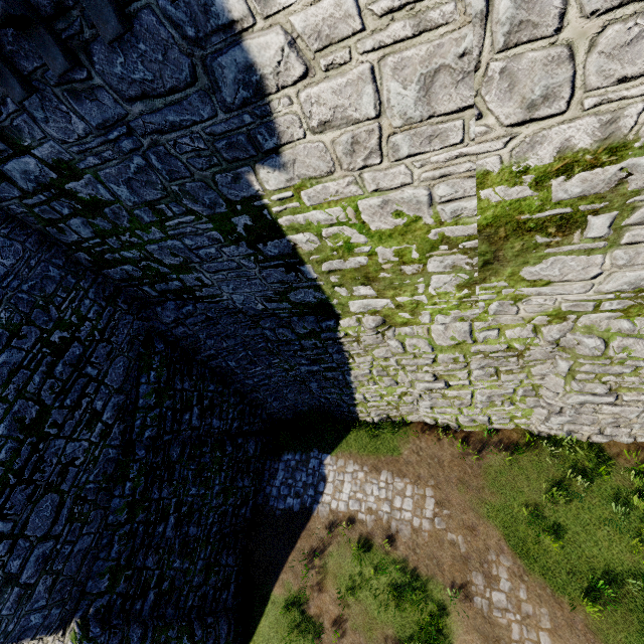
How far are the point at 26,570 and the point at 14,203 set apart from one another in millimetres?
7925

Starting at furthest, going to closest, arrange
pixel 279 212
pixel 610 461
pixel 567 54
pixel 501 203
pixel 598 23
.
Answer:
pixel 610 461 > pixel 279 212 > pixel 501 203 > pixel 567 54 > pixel 598 23

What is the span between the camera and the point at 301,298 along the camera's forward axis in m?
7.88

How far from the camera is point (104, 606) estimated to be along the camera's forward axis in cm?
810

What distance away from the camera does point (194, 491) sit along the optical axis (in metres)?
10.4

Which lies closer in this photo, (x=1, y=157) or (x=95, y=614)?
(x=1, y=157)

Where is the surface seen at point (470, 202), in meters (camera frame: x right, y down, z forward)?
(2.17, -1.74, 4.70)

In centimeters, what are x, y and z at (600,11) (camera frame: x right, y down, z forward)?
(243, -271, 281)

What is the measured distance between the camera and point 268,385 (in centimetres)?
1178

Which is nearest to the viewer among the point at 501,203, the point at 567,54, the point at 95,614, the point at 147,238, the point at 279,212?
the point at 567,54

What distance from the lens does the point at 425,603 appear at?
910cm

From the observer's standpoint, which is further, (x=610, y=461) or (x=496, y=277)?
(x=610, y=461)

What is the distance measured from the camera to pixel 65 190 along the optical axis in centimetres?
607

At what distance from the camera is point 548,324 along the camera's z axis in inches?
272

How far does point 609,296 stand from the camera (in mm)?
5859

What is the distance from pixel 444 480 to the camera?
33.8ft

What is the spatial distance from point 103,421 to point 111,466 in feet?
4.24

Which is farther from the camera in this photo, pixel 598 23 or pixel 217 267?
pixel 217 267

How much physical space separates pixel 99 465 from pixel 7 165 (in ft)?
23.4

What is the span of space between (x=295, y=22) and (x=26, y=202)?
6.70m

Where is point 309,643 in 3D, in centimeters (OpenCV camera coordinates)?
(-39, 986, 988)

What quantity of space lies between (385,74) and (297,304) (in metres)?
5.33

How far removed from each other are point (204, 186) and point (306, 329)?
4475 millimetres
